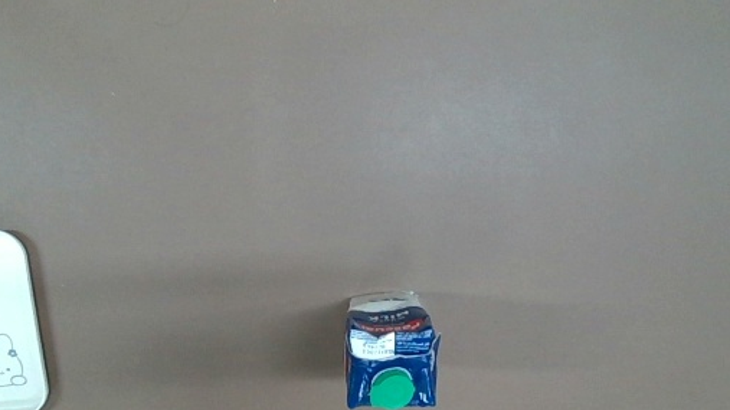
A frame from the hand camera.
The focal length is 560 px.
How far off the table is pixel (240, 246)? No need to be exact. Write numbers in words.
zero centimetres
